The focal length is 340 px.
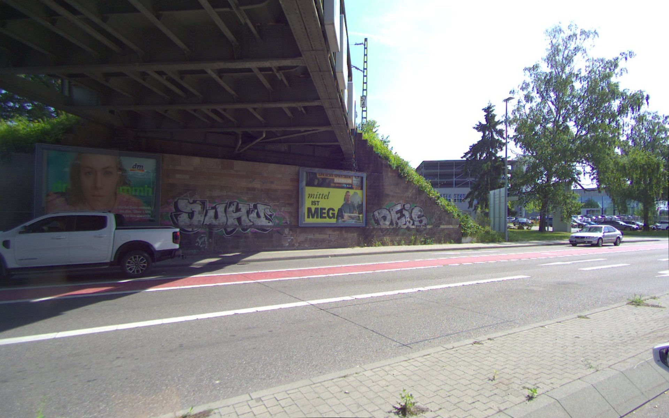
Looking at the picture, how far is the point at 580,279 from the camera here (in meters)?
8.16

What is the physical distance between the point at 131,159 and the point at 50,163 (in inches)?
98.6

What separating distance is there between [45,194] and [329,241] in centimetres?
1172

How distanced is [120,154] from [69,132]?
178 centimetres

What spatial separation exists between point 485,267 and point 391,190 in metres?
10.0

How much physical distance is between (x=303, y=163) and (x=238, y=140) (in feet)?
13.5

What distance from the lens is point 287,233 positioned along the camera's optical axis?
17.0 metres

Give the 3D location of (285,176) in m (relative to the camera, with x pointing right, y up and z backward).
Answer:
(-2.54, 1.66, -16.94)

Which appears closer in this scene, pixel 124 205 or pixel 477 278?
pixel 477 278

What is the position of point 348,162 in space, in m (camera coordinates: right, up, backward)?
(0.67, 2.66, -19.20)

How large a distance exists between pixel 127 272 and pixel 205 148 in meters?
8.47

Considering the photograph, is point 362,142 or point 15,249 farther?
point 362,142

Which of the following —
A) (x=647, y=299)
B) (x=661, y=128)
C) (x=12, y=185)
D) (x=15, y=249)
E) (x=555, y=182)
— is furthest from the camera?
(x=661, y=128)

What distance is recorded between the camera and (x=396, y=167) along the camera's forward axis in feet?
66.7

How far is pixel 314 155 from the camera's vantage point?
19664 millimetres

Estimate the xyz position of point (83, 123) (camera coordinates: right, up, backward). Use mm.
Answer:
(-9862, 3278, -13352)

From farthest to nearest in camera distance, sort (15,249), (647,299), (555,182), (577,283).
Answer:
(555,182)
(15,249)
(577,283)
(647,299)

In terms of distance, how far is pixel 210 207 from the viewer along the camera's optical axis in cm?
1518

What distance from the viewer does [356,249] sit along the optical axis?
16501 millimetres

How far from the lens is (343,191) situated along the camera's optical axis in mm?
18337

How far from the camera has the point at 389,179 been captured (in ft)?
66.1

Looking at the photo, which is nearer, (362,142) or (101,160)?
(101,160)

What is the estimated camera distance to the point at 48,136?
12.5m
